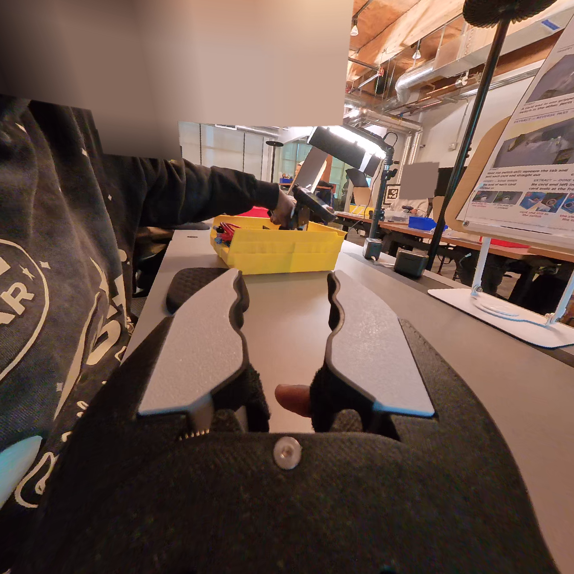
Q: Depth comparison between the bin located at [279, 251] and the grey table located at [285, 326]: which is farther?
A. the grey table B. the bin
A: B
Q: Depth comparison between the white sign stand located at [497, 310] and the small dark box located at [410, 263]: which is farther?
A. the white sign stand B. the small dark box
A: B
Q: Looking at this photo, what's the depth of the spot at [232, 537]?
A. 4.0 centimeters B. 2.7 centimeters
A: A
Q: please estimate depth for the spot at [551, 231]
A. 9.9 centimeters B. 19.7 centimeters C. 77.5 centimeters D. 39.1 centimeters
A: D
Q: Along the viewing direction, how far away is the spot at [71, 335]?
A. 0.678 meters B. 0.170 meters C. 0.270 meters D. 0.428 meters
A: B
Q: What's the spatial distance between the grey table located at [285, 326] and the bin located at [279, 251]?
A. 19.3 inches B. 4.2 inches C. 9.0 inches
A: C
